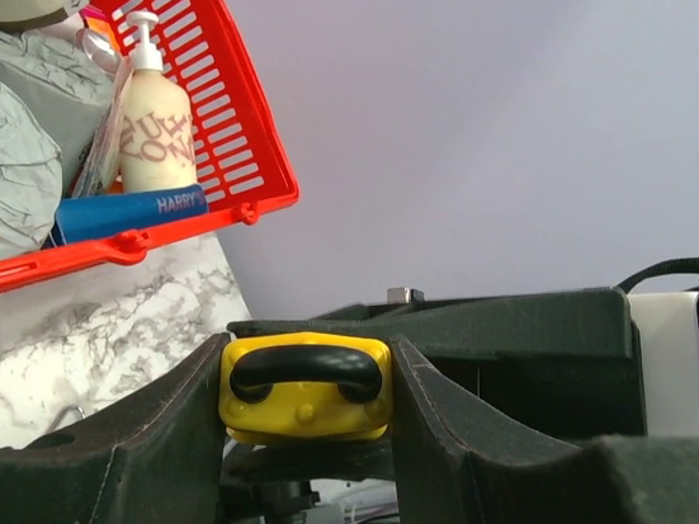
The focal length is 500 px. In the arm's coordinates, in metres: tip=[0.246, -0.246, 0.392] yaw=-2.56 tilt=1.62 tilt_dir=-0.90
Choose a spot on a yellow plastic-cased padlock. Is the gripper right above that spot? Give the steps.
Yellow plastic-cased padlock: at (303, 409)
Spot straight below the gripper: (309, 341)
Gap right in the image ≈ -0.006 m
Gap up in the image ≈ -0.028 m
Image right, in the arm's axes = (cos(yaw), sin(yaw)) = (cos(-2.56), sin(-2.56)) = (-0.836, -0.549)
Image up, in the arm's axes = (-sin(yaw), cos(yaw)) = (0.549, -0.836)
Move = gap right × image right + gap up × image up = -0.006 × (-0.836, -0.549) + (-0.028) × (0.549, -0.836) = (-0.010, 0.027) m
New position = tip + move = (0.246, -0.246) + (-0.010, 0.027) = (0.236, -0.219) m
Distance to move = √((-0.010)² + 0.027²) = 0.029 m
Lined up (within 0.02 m)? 0.029 ≥ 0.02, so no
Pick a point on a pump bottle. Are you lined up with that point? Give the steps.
Pump bottle: at (156, 149)
Spot straight below the gripper: (309, 341)
Gap right in the image ≈ 0.040 m, ignoring height (the point only appears left of the landing spot because of the viewpoint)
Gap up in the image ≈ 0.353 m
Image right, in the arm's axes = (cos(yaw), sin(yaw)) = (cos(-2.56), sin(-2.56)) = (-0.836, -0.549)
Image up, in the arm's axes = (-sin(yaw), cos(yaw)) = (0.549, -0.836)
Move = gap right × image right + gap up × image up = 0.040 × (-0.836, -0.549) + 0.353 × (0.549, -0.836) = (0.160, -0.317) m
New position = tip + move = (0.246, -0.246) + (0.160, -0.317) = (0.406, -0.563) m
Distance to move = √(0.160² + (-0.317)²) = 0.355 m
Lined up (within 0.02 m)? 0.355 ≥ 0.02, so no
